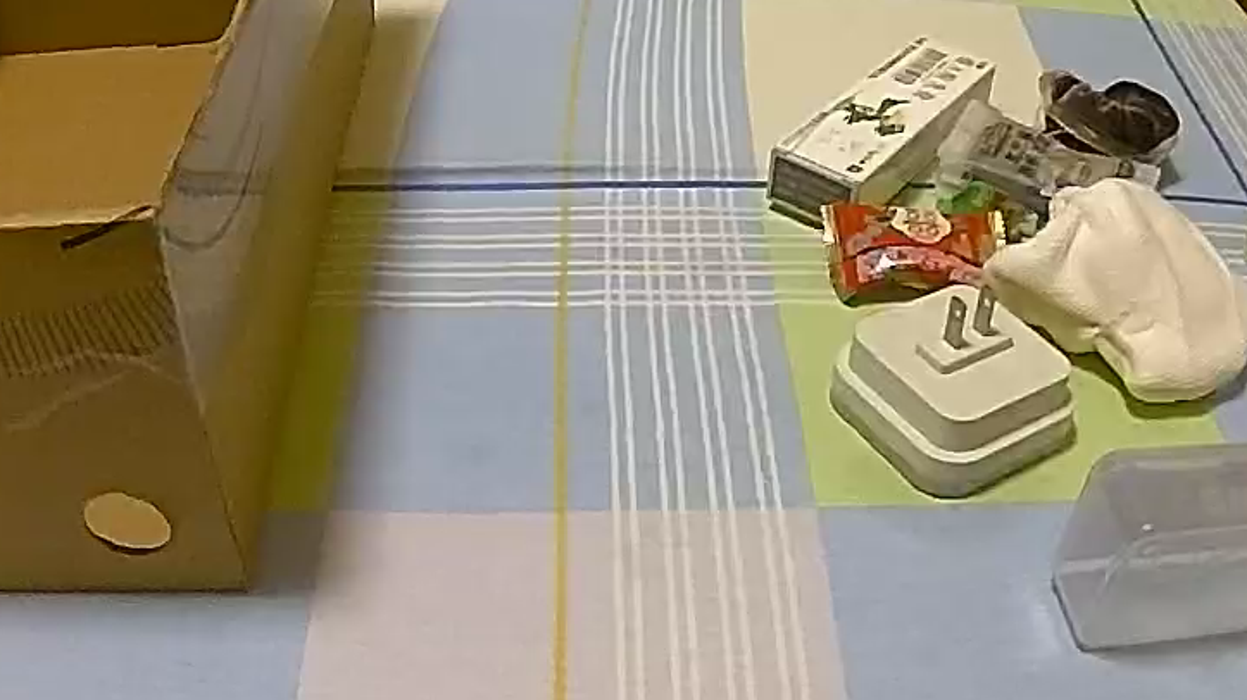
Is the horizontal gap from the white plug adapter to the right edge bigger than half the image width?
Answer: No.
Where should a text box go to avoid covering the white plug adapter, right or left?
Answer: Left.
Reading the photo right to left like a line of Arabic text, do you come to the red snack packet at [908, 242] after or before the photo's centre?
Answer: Before.
Cropping slivers off the image's lower edge, which object is lost sooner, the red snack packet at [908, 242] or the white plug adapter?
Answer: The white plug adapter.
